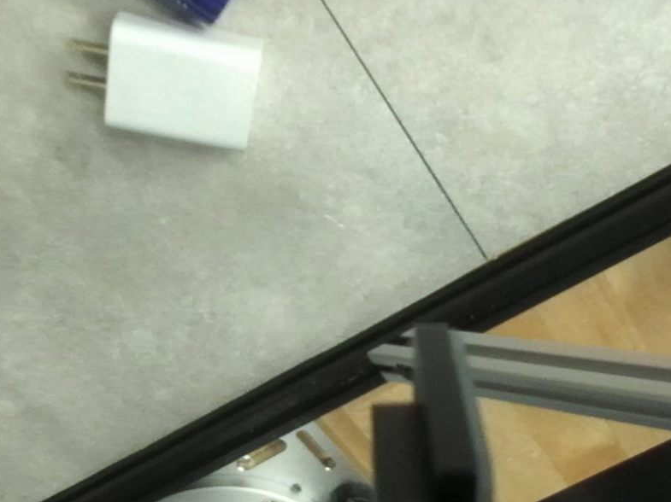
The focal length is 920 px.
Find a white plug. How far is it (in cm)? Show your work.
Location: (182, 71)
Endpoints: (153, 133), (172, 26)
Size in pixels = sqrt((172 - 153)^2 + (133 - 26)^2) = 109 px
Physical size ≈ 3.8 cm
Distance = focal length * physical size / size in pixels = 920 * 3.8 / 109 = 32.1 cm
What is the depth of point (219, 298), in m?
0.406
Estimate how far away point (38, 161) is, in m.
0.364
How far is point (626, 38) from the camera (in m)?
0.353
